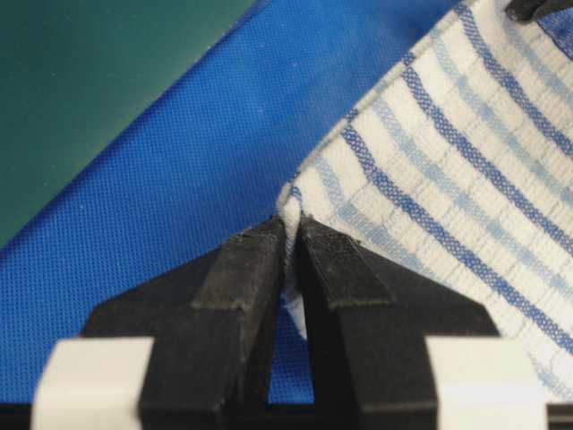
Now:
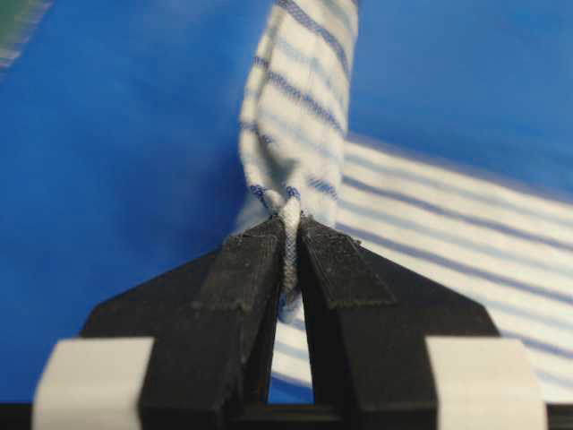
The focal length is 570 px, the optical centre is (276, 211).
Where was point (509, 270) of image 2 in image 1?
out of view
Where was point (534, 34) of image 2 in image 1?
out of view
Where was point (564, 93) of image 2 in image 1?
out of view
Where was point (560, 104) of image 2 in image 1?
out of view
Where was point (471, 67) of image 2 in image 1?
out of view
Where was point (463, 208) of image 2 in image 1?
out of view
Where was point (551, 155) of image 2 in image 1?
out of view
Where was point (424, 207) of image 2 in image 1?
out of view
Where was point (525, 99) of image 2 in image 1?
out of view
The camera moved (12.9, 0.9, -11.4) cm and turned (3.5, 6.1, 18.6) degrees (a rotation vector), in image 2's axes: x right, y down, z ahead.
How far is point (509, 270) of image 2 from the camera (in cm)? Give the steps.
In image 1: out of view, so can't triangulate
Estimated depth: about 28.0 cm
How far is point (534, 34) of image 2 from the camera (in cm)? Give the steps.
In image 1: out of view, so can't triangulate
Estimated depth: about 34.8 cm
